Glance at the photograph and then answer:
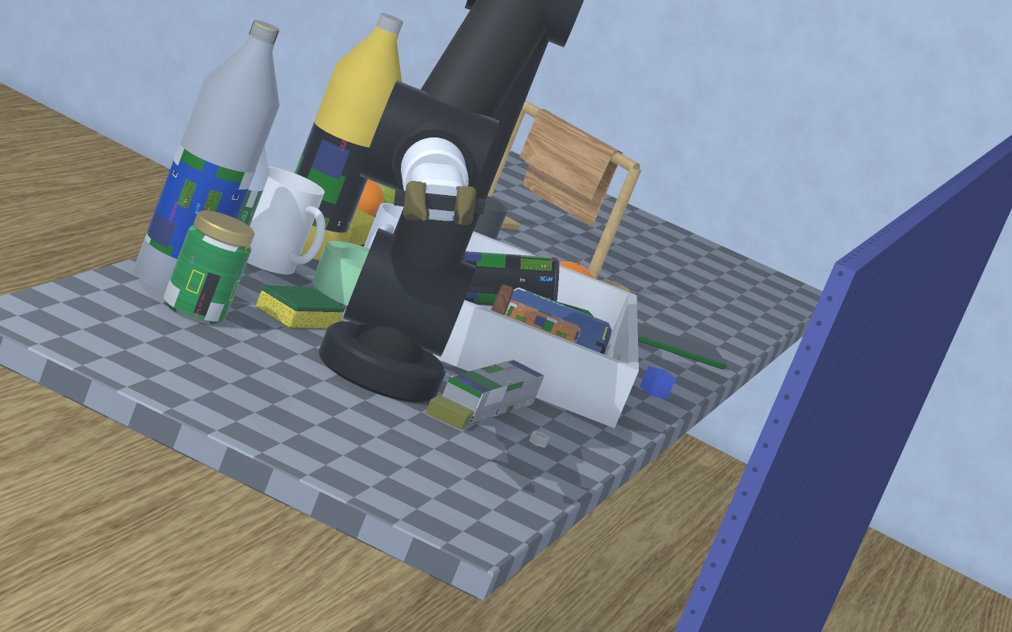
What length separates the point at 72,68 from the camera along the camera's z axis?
654.4 cm

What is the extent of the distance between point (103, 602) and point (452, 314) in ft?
3.880

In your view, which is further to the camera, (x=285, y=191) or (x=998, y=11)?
(x=998, y=11)

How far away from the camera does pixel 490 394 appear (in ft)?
9.744

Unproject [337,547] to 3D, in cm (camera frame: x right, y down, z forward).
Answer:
(-27.8, 38.3, 447.1)

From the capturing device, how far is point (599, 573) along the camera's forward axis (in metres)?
4.858

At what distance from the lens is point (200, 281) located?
290.7 cm

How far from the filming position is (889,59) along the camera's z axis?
5744mm

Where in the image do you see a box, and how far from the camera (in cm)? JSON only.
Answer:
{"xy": [494, 389], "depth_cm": 297.8}

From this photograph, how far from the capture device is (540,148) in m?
3.825

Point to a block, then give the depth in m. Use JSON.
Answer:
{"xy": [450, 411], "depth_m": 2.922}

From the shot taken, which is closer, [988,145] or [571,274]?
[571,274]

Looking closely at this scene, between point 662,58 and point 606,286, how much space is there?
8.239 feet

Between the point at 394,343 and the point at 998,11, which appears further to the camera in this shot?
the point at 998,11

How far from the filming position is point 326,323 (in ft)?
10.115

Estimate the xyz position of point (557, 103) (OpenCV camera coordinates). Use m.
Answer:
(0.116, -0.476, 6.051)

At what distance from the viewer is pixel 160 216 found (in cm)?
298.0

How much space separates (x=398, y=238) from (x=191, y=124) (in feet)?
0.851

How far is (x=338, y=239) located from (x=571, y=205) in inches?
21.14
